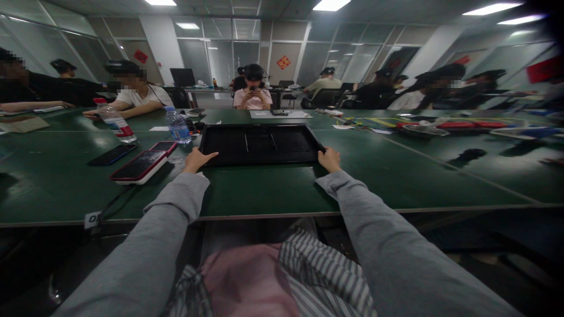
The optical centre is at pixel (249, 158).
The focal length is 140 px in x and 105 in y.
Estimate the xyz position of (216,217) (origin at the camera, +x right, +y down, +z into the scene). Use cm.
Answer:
(-7.1, 17.2, 29.8)

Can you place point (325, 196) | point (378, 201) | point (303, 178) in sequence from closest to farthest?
point (378, 201) → point (325, 196) → point (303, 178)

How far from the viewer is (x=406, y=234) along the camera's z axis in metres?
0.23

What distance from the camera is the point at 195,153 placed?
0.46 m

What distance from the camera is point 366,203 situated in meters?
0.29

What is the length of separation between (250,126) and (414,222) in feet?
3.18

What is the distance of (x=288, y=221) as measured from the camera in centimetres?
50.2

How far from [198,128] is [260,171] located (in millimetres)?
554

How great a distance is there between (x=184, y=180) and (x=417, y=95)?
9.137ft

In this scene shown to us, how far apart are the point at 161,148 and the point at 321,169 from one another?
671 millimetres

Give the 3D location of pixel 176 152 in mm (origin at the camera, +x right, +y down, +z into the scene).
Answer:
(-300, -28, 569)

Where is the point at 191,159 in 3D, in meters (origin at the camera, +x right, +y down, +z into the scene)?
(-0.184, 0.008, 0.440)

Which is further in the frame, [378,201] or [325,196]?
[325,196]

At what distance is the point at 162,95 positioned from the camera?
1259 millimetres

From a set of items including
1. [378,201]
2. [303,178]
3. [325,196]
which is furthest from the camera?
[303,178]

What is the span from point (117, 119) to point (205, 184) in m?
0.60

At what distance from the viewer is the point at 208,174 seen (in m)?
0.43

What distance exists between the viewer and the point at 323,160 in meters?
0.46

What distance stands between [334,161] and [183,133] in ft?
2.00

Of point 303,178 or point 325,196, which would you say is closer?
point 325,196

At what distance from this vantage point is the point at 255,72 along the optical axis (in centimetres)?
133.1

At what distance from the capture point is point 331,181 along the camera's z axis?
0.37 metres
